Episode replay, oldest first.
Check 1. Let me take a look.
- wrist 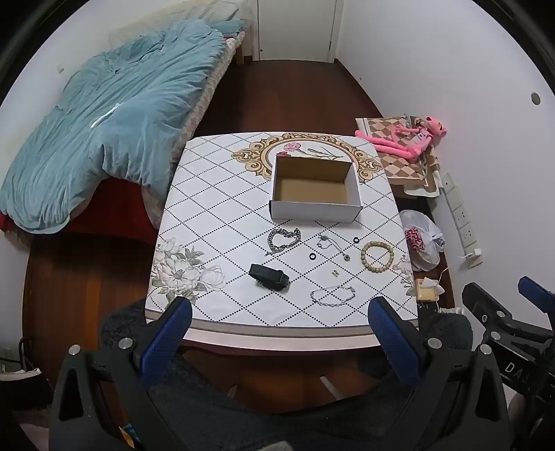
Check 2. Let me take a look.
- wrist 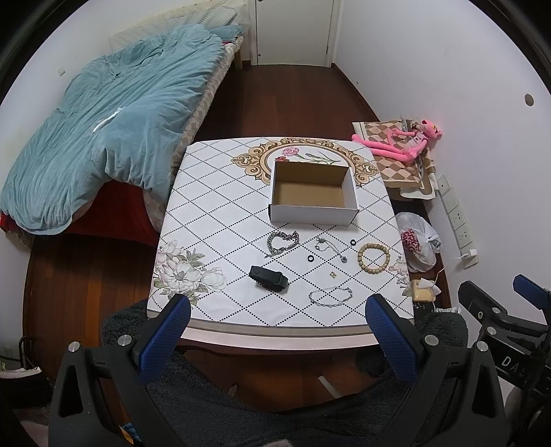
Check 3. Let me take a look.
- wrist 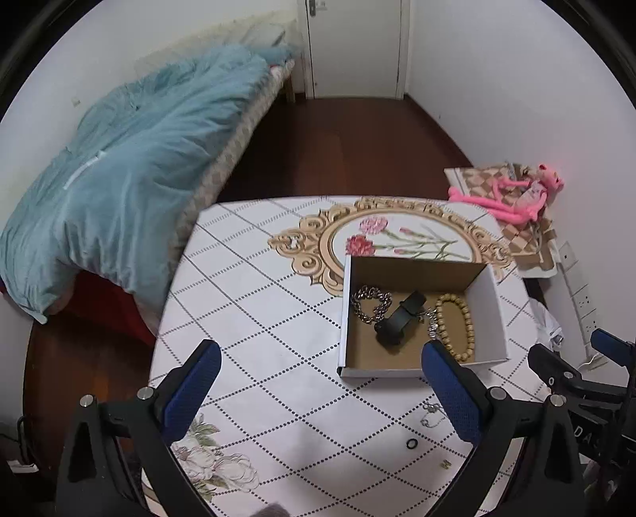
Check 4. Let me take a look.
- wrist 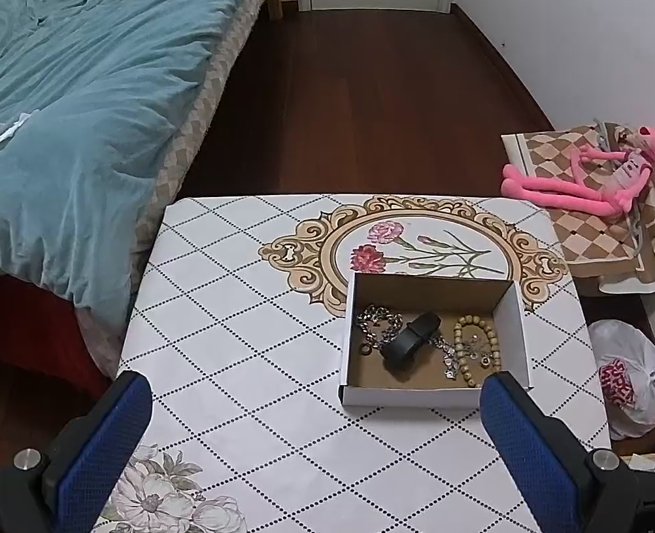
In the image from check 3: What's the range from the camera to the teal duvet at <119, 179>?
11 in

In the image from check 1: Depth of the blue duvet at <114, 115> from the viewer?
15 in

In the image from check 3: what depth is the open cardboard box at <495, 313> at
9 in

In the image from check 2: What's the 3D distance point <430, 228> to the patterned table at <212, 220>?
35 in

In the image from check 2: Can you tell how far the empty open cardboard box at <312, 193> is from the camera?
19 in

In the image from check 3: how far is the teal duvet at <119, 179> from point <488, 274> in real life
21 in

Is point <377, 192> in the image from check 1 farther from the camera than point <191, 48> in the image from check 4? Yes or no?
No

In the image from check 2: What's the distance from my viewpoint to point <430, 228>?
30 in

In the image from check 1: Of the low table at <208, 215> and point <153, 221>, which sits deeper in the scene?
Point <153, 221>

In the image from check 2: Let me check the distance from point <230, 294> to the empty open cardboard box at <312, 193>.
12 in

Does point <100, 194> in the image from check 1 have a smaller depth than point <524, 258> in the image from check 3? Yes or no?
Yes

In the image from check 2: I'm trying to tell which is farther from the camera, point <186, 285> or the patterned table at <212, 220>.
The patterned table at <212, 220>

